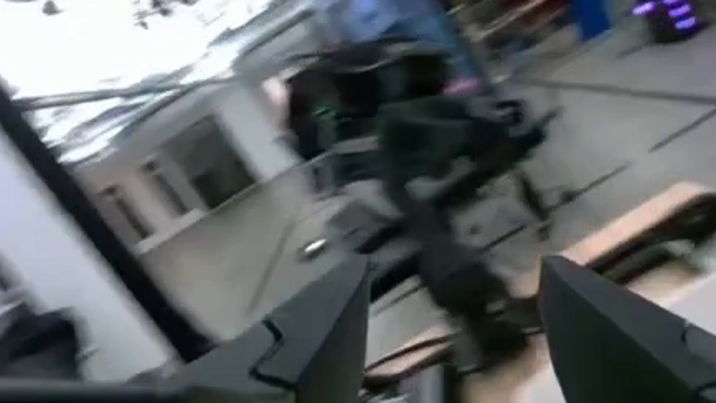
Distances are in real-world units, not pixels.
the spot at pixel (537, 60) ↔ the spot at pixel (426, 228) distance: 540.8cm
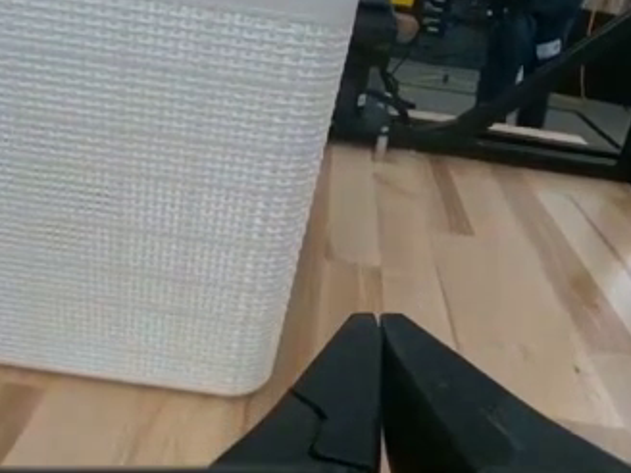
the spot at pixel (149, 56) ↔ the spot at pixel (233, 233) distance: 7.9cm
